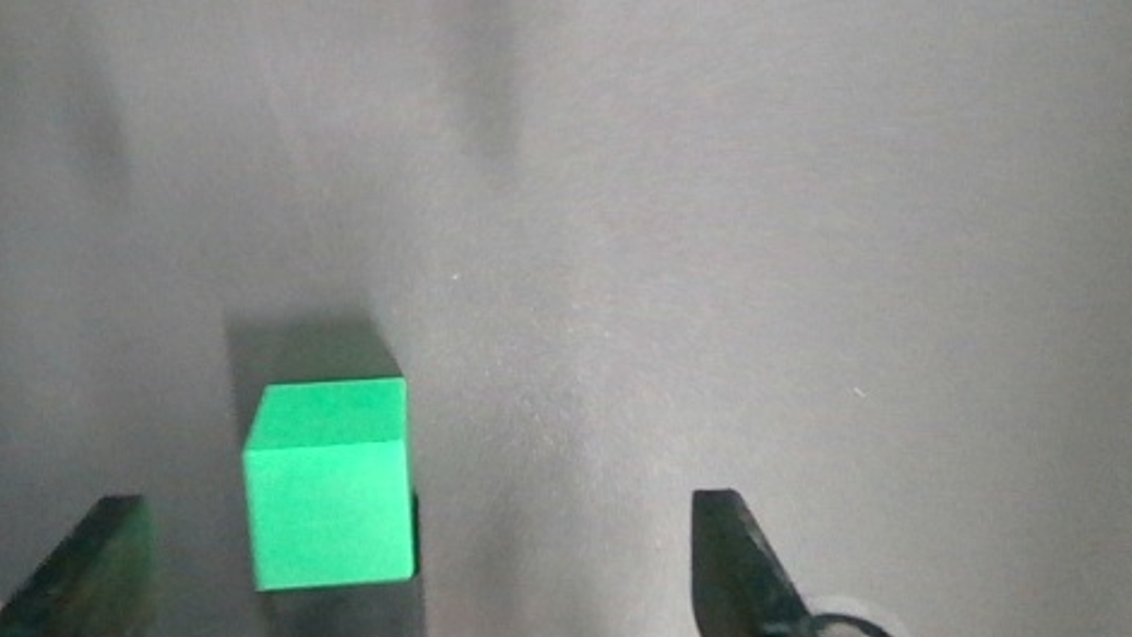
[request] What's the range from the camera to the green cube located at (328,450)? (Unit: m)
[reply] 0.198
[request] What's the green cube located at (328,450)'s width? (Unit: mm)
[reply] 34
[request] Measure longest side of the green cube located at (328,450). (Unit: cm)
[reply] 4.8
